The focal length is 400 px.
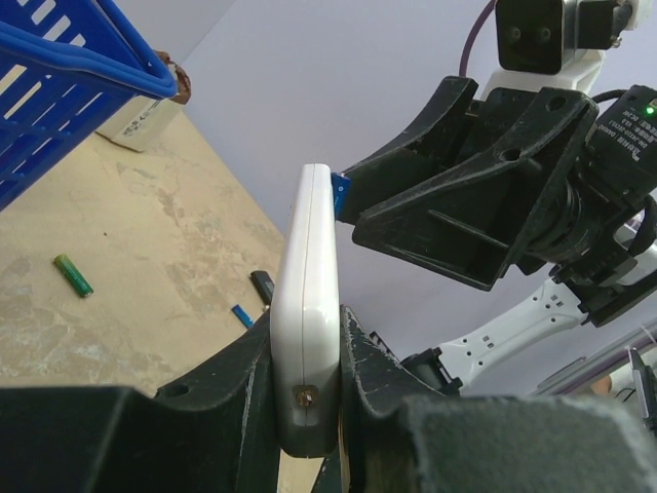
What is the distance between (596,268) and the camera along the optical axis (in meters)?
0.30

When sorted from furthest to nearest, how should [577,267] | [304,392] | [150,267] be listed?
1. [150,267]
2. [577,267]
3. [304,392]

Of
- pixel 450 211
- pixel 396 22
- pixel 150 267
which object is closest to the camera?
pixel 450 211

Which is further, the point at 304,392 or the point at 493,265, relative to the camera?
the point at 493,265

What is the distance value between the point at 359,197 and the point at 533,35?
0.13m

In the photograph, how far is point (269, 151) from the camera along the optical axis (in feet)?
2.81

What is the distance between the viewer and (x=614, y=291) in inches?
19.23

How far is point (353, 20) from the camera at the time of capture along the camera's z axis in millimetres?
787

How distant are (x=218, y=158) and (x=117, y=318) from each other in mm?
537

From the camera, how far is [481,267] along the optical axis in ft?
0.66

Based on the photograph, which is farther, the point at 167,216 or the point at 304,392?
the point at 167,216

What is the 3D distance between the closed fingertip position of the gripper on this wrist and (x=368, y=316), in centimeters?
73.5

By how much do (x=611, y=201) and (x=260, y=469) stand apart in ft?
0.90

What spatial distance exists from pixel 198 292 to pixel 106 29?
303 mm

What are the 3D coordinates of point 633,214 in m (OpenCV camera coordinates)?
(0.210, -0.025, 0.278)

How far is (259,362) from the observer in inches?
3.64

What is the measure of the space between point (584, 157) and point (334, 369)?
0.23 meters

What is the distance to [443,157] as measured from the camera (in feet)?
0.77

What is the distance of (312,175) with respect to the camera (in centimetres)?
18.2

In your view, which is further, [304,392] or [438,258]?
[438,258]

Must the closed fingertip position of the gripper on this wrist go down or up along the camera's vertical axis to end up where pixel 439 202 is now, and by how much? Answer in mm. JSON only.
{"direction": "up", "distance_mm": 45}

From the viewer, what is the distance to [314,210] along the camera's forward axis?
144 millimetres

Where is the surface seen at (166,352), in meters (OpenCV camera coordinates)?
(-0.164, 0.100, 0.387)

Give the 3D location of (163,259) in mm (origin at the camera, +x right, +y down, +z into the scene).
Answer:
(-205, 11, 476)

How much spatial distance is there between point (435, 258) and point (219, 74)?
32.85 inches

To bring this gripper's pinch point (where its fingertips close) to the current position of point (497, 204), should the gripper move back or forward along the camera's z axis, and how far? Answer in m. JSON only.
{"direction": "forward", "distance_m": 0.049}

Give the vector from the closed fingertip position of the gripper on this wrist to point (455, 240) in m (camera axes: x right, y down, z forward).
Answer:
(0.066, -0.029, 0.045)
